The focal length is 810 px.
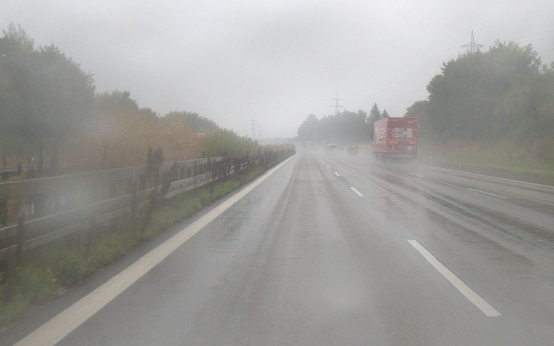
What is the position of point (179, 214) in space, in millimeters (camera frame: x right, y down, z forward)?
(-1964, 795, 16606)

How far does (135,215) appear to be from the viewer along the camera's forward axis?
14.0m

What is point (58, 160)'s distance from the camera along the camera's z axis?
624 inches

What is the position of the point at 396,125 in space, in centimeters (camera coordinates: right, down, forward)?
(1031, -387, 6956)

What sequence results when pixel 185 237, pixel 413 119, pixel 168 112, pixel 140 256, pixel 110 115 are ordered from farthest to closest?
1. pixel 413 119
2. pixel 168 112
3. pixel 110 115
4. pixel 185 237
5. pixel 140 256

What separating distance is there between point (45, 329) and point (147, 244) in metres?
6.02

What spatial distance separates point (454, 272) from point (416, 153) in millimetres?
60825

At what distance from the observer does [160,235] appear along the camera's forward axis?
13648mm

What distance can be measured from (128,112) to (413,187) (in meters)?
52.9

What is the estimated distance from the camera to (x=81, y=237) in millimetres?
10873

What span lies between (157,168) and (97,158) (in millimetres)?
1955

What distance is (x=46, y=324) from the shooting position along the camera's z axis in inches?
287

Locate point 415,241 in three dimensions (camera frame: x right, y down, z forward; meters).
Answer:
(2.20, 1.04, 12.81)

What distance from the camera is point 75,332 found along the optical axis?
6899 millimetres

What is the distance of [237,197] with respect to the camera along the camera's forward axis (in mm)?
23927

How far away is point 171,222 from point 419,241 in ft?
16.5

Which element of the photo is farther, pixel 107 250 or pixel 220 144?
pixel 220 144

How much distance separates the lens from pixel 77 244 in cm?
1035

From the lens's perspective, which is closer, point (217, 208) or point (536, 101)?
point (217, 208)

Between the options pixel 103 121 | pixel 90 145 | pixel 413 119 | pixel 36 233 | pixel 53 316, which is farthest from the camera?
pixel 413 119

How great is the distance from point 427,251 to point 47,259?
540 centimetres

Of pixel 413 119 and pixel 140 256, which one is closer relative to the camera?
pixel 140 256

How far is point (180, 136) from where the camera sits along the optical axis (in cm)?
2569
